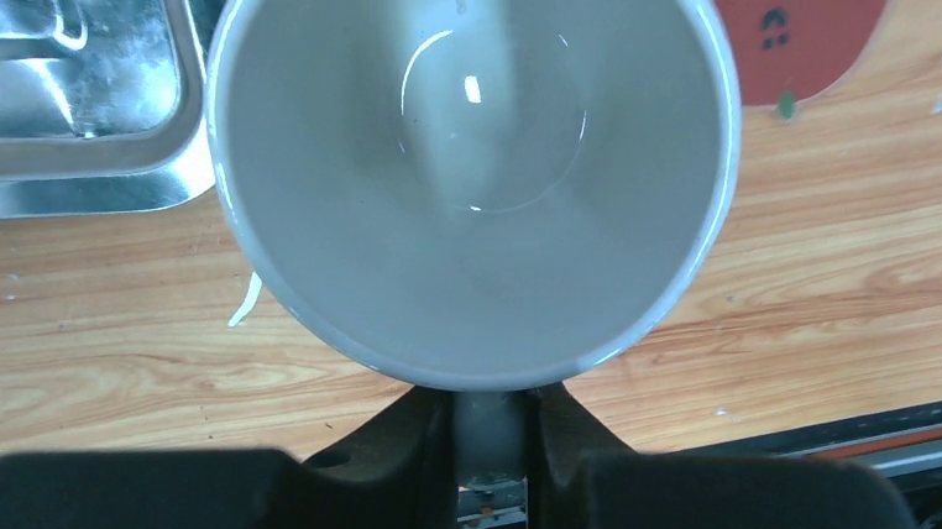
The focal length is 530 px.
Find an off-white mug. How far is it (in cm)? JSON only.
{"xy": [475, 148], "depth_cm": 16.1}
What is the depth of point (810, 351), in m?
0.237
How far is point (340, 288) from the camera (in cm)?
10.2
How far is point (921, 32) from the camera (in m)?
0.183
